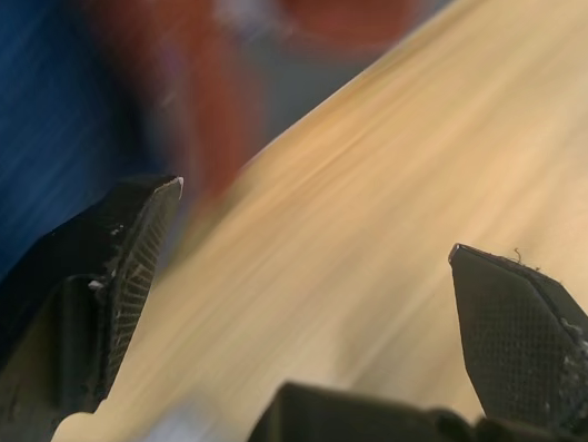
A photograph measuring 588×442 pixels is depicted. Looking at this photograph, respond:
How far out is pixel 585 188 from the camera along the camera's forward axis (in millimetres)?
192

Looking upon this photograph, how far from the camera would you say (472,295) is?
9.6cm

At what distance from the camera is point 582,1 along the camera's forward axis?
0.242 meters

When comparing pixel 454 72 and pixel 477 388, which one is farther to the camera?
pixel 454 72

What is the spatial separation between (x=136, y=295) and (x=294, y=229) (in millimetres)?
128

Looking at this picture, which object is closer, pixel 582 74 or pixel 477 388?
pixel 477 388

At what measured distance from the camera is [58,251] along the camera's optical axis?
0.216 feet

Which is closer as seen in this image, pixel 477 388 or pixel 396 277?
pixel 477 388

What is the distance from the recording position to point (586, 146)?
0.662ft

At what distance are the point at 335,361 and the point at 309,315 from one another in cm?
2.1

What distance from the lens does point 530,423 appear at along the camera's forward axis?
7.5 centimetres

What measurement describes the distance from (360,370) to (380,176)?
3.48 inches

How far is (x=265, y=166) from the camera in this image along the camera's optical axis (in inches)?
8.61

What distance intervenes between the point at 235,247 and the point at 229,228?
10 millimetres

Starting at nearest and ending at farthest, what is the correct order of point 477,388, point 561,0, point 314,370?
1. point 477,388
2. point 314,370
3. point 561,0

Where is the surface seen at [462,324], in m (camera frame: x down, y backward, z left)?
(0.024, -0.100, -0.039)

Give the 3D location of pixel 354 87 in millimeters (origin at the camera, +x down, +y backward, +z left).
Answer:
(-73, -235, -33)

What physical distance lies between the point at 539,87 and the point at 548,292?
18.4 centimetres

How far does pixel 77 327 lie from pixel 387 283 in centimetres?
14.0

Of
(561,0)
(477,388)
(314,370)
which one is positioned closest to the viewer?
(477,388)

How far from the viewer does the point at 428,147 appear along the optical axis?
0.696ft

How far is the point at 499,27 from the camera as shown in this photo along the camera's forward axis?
241 millimetres

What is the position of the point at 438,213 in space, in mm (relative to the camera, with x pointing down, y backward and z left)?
(-4, -196, -65)
